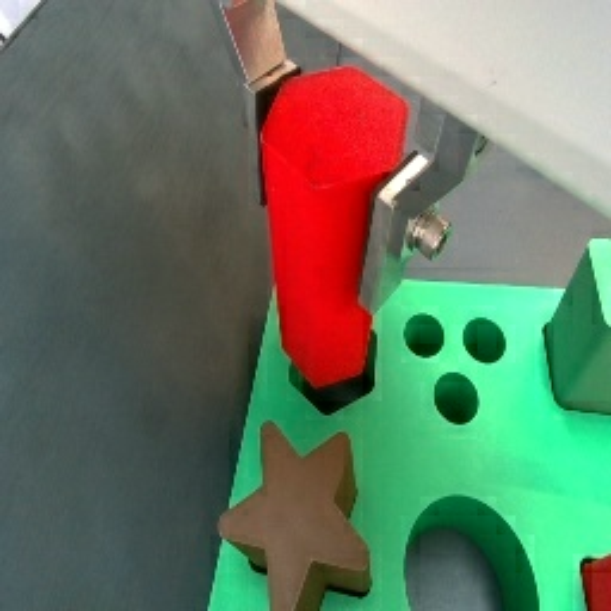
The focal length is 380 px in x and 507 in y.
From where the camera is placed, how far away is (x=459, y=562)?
0.650 feet

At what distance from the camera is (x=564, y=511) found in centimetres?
16.2

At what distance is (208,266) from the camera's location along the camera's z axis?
0.250 m

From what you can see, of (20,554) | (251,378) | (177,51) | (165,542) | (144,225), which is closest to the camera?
(20,554)

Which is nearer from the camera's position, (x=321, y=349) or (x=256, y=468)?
(x=321, y=349)

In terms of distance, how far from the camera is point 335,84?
134 millimetres

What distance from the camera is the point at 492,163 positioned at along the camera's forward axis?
327mm

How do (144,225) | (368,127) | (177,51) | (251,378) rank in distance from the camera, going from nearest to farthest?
(368,127) → (144,225) → (251,378) → (177,51)

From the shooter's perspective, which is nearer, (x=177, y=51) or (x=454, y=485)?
(x=454, y=485)

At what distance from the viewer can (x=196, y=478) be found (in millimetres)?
210

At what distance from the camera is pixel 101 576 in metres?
0.170

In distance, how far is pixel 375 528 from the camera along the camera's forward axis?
0.171 m

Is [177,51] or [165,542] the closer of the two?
[165,542]

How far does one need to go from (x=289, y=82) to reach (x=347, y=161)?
0.118 ft

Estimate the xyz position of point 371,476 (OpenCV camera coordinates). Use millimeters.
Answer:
(36, 62, 182)

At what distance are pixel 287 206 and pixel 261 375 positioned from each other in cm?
10.4

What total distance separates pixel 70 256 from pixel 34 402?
0.059 meters

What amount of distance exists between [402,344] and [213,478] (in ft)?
0.402

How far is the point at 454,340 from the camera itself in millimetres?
206

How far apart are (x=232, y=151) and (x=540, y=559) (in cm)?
26.5

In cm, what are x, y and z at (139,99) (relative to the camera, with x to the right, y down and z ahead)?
(-10.6, -10.5, 24.8)

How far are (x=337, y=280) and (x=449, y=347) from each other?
0.095 metres

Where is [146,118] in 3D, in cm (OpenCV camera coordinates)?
(-10.1, -9.5, 24.8)
